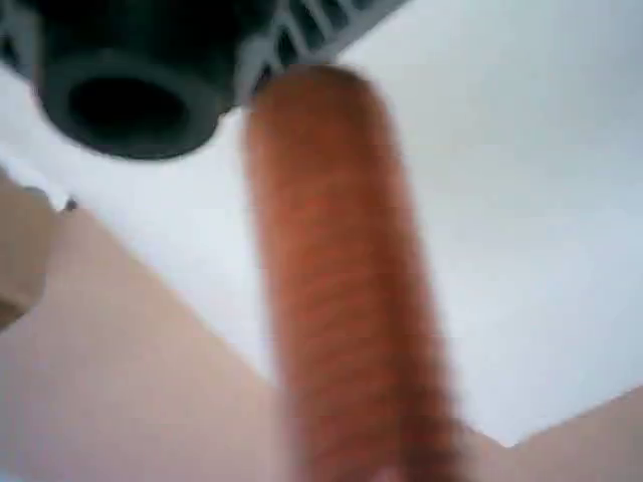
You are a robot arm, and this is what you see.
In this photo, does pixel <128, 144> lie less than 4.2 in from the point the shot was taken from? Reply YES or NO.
YES
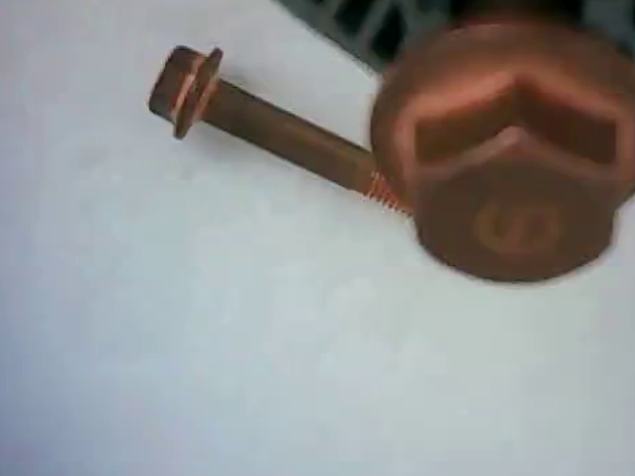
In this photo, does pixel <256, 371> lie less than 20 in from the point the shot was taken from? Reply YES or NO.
YES
